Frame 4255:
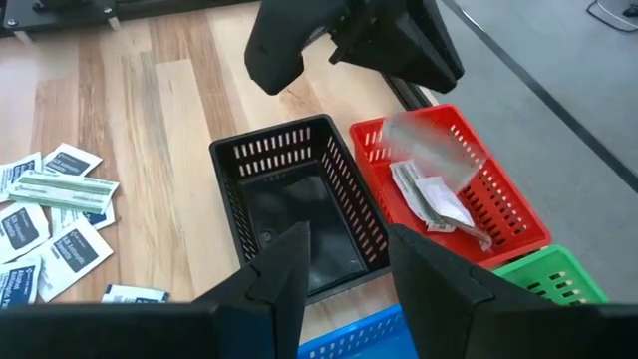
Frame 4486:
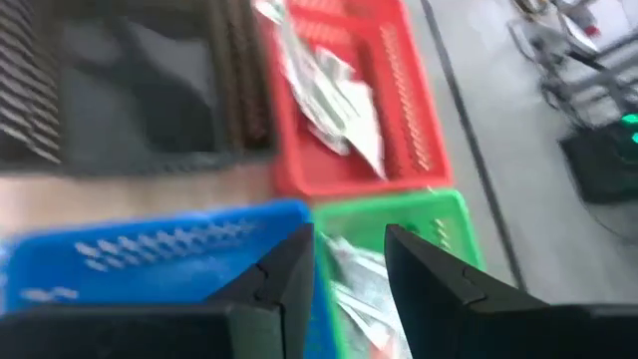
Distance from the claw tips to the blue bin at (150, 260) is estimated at 111 mm.
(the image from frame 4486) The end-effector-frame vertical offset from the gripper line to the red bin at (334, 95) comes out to 30 mm up.
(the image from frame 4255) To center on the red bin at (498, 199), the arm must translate right.
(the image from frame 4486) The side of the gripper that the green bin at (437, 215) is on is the right.
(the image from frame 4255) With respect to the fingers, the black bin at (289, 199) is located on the left.
